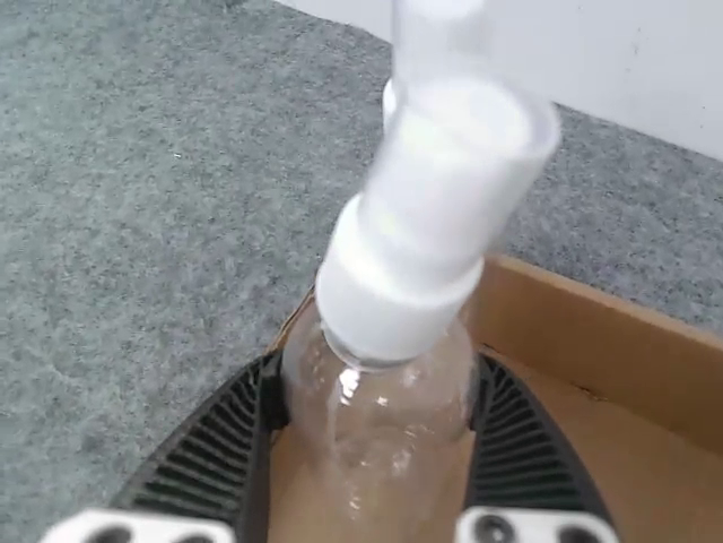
If I'm looking through this camera, how far away is pixel (607,429)? Answer in cm. Answer: Close to 19.8 cm.
How far is pixel (589,307) from where the picture was taken? Answer in cm. Answer: Maybe 17.2 cm.
Which of pixel (303,160) and pixel (179,77) is at the front, depth-wise? Answer: Pixel (303,160).
Please report the distance between the lens and pixel (301,337). Answer in cm. Answer: Pixel (301,337) sits about 11.2 cm away.
